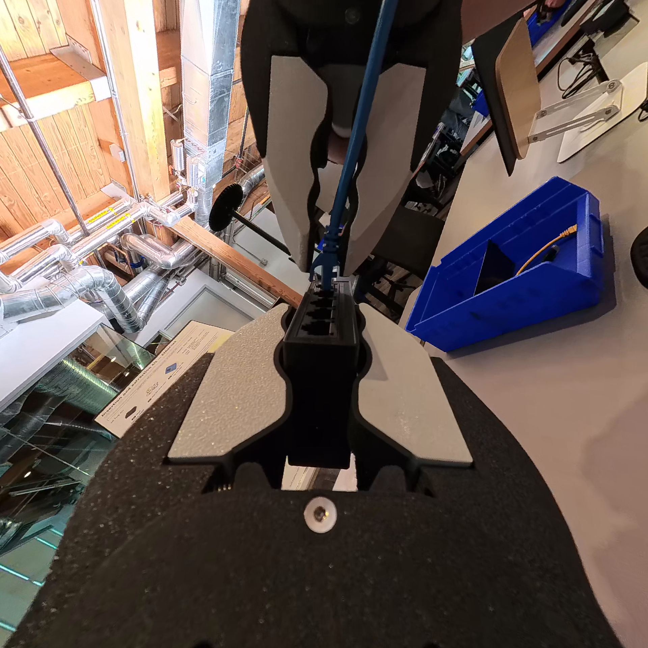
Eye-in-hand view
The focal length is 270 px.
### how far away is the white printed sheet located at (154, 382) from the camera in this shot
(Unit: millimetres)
Approximately 581 millimetres

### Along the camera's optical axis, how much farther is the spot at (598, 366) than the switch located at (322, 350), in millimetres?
Approximately 226 millimetres

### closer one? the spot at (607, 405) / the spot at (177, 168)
The spot at (607, 405)

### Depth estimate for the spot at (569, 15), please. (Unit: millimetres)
Approximately 1265 millimetres

